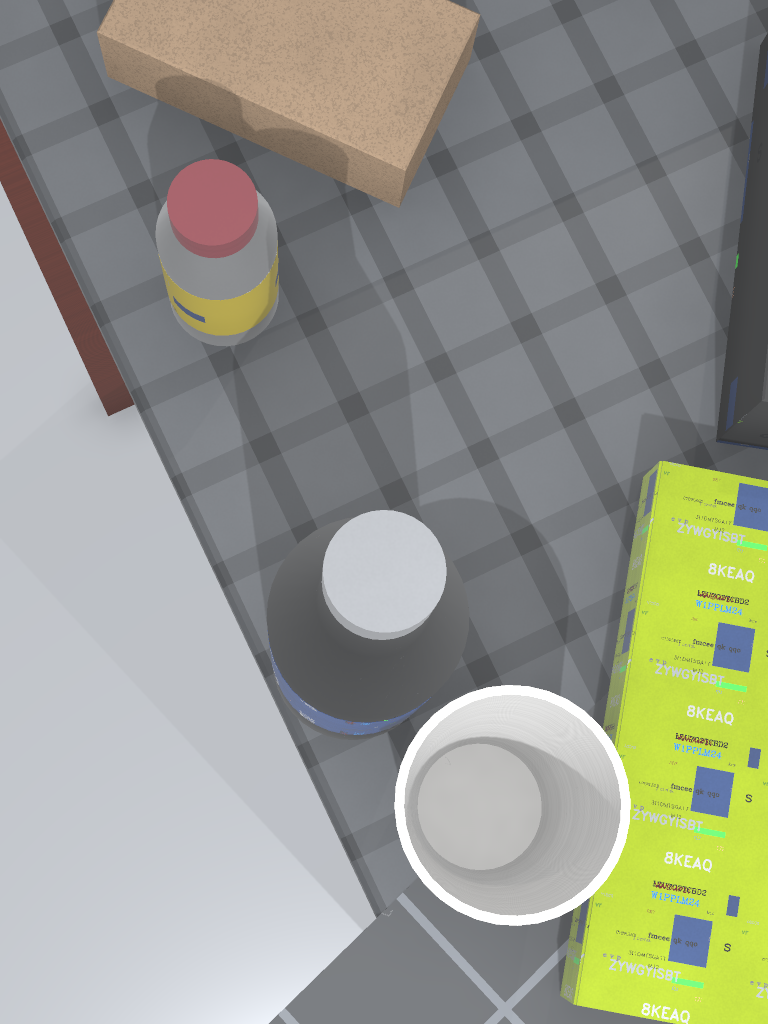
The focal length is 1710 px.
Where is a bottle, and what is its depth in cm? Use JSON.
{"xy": [365, 624], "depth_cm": 41.2}
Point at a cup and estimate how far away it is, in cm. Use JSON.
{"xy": [512, 805], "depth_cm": 63.1}
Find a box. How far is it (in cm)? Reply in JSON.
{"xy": [303, 75], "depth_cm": 63.8}
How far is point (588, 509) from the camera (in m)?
0.66
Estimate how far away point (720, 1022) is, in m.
0.59
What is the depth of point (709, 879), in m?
0.60
